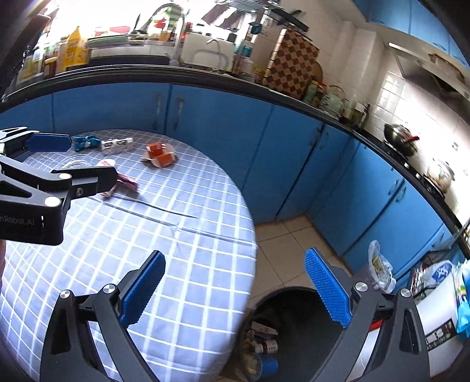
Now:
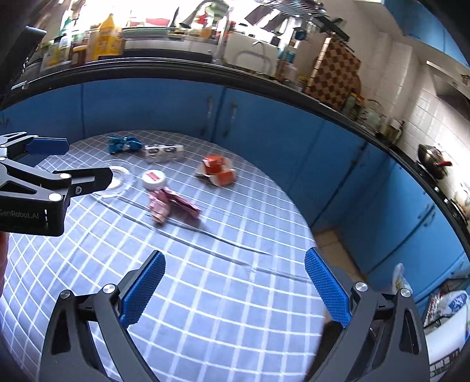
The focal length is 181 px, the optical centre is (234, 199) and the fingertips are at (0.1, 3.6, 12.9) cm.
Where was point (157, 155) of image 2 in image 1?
[111, 147]
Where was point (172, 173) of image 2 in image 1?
[123, 161]
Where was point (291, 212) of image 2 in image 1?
[225, 184]
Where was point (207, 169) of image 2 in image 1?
[150, 154]
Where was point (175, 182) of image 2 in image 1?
[124, 167]
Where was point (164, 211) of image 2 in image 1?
[111, 188]
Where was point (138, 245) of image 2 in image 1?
[89, 214]
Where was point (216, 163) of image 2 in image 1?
[156, 147]
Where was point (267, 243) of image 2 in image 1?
[196, 208]
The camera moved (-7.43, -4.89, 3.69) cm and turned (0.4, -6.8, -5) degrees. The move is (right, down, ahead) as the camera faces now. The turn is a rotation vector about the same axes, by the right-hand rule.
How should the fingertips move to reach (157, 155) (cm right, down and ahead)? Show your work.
Same point in image 1: (111, 147)
Lens distortion: too large to triangulate
Depth by eye ≈ 30.8 cm
Right of the camera ≈ -14.4 cm
Down from the camera ≈ -8.3 cm
Offset = (right, down, depth) − fingertips = (-14.4, -8.3, 30.8) − (0.1, 3.6, 12.9) = (-14.5, -11.9, 17.9) cm
Between the fingers? no
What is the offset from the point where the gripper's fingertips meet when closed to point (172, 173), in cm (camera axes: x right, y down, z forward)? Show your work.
Same point in image 1: (123, 161)
Lens distortion: too large to triangulate
Depth by eye ≈ 30.3 cm
Right of the camera ≈ -10.8 cm
Down from the camera ≈ -4.6 cm
Offset = (right, down, depth) − fingertips = (-10.8, -4.6, 30.3) − (0.1, 3.6, 12.9) = (-10.9, -8.2, 17.4) cm
Between the fingers? no
